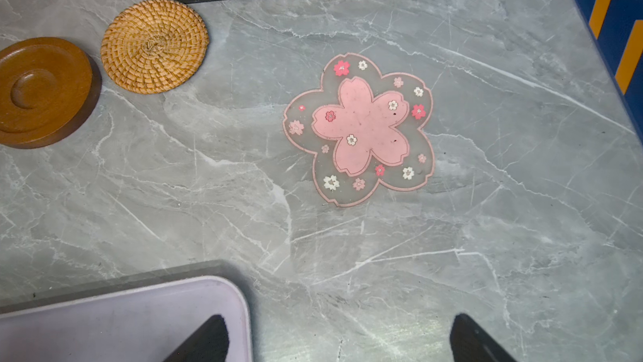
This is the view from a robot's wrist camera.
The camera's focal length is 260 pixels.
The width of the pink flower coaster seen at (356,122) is 0.15 m.
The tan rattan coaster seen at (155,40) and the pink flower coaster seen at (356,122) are 0.23 m apart.
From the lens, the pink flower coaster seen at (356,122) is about 0.26 m away.
